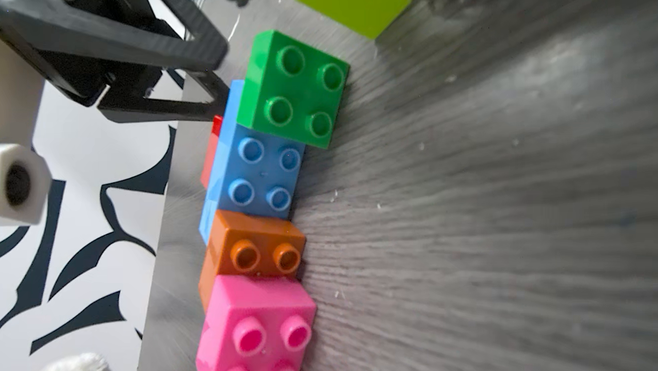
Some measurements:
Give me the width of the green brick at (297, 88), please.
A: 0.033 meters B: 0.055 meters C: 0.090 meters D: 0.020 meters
A
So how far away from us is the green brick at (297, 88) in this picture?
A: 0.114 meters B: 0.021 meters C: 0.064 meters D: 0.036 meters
A
